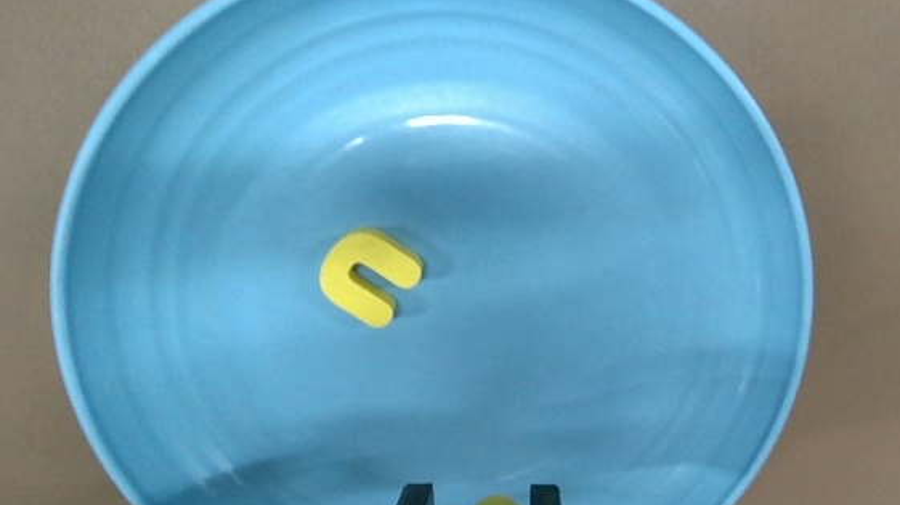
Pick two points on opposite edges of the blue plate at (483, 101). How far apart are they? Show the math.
Real size ≈ 18.8 cm
Opposite edges: (53, 266), (808, 252)
Size in pixels = √((808 − 53)² + (266 − 252)²) = 755 px
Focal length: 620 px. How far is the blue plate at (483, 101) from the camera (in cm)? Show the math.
Depth = focal length × real size ÷ size in pixels = 620 × 18.8 ÷ 755 = 15.4 cm
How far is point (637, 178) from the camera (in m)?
0.172
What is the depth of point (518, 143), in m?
0.168
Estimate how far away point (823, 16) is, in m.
0.171
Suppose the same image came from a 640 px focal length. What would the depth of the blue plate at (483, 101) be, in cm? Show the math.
Depth = focal length × real size ÷ size in pixels = 640 × 18.8 ÷ 755 = 15.9 cm
